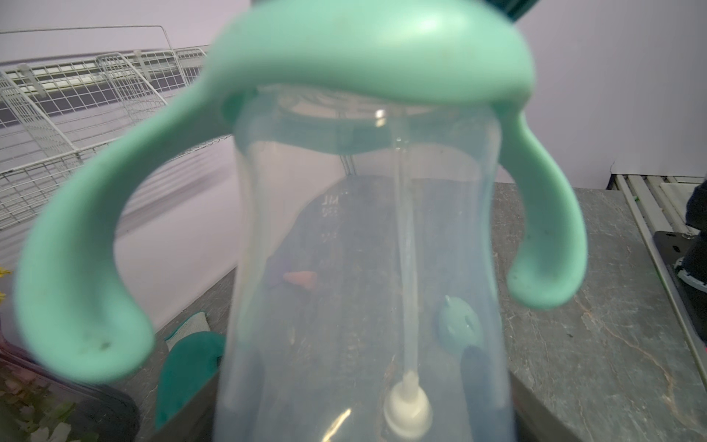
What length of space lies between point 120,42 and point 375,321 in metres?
0.556

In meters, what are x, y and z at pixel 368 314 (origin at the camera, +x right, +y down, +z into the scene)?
(0.004, 0.031, 0.084)

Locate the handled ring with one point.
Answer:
[367,45]

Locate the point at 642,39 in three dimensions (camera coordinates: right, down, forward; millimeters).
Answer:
(515, -302, 446)

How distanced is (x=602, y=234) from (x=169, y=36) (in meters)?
0.821

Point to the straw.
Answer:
(405, 248)

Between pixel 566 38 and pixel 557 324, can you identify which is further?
pixel 566 38

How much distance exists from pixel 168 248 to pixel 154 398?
9.59 inches

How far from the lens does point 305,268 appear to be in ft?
0.326

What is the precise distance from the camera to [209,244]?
548mm

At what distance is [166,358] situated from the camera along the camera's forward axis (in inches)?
15.01

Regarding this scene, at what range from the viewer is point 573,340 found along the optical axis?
0.308 meters

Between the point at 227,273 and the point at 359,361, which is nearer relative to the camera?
the point at 359,361

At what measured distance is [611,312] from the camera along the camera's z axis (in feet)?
1.072

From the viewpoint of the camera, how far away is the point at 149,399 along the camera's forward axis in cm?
35.1

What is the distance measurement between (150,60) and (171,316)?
0.435 metres

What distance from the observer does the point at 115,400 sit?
30.4 cm

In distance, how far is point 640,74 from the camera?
469 millimetres

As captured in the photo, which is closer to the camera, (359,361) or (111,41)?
(359,361)
